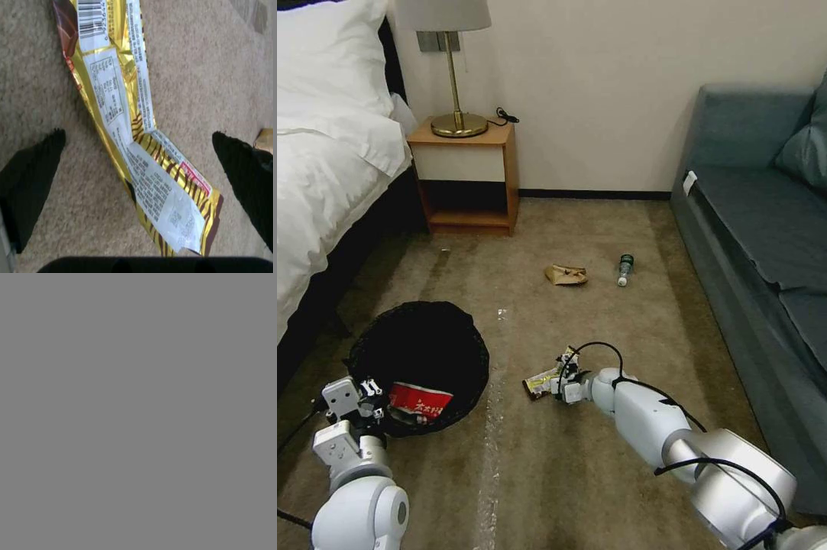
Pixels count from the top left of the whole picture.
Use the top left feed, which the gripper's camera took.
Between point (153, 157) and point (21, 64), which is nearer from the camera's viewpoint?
point (21, 64)

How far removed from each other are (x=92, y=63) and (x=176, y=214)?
0.10 meters

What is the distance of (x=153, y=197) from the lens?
0.434 ft

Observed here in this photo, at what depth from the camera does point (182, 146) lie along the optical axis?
0.21 m

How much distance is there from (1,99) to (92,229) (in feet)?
0.30

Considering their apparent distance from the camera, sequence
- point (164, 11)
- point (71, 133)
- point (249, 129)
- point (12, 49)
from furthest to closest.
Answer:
point (249, 129) > point (164, 11) > point (71, 133) > point (12, 49)

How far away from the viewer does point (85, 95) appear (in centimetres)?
11.4

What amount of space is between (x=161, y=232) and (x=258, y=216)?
0.06 meters

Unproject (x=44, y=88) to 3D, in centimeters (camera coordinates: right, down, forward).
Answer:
(-5.3, -2.1, 10.3)

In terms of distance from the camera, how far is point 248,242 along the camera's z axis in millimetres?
512

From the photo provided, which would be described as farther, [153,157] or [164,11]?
[164,11]

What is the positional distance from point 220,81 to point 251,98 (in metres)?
0.17

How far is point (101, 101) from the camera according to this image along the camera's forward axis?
0.12 meters

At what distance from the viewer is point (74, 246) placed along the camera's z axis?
12.7cm

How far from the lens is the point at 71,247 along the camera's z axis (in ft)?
0.41

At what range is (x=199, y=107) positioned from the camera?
0.24 metres

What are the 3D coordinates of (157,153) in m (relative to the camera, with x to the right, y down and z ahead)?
(0.016, 0.010, 0.143)
